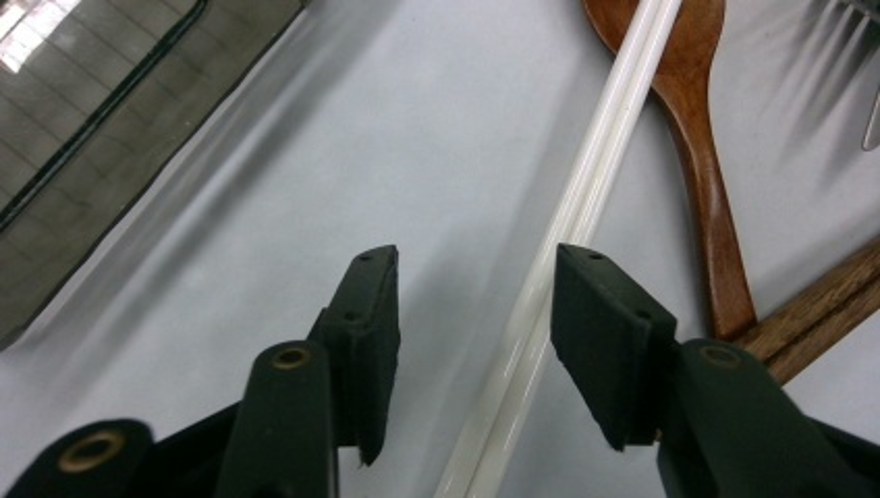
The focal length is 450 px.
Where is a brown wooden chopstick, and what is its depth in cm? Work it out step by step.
Position in the image: (789, 339)
Edges: (806, 290), (841, 336)
Size in the image = sqrt((841 - 806)^2 + (336 - 290)^2) = 58 px
True size ≈ 1.5 cm
Distance = focal length * true size / size in the image = 450 * 1.5 / 58 = 11.6 cm
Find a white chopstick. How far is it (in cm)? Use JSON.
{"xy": [490, 432], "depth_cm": 12.8}
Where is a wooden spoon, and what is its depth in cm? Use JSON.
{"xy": [679, 86], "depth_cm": 12.7}
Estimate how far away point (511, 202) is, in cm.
13.4
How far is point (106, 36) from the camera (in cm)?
13.6
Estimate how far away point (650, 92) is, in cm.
12.9
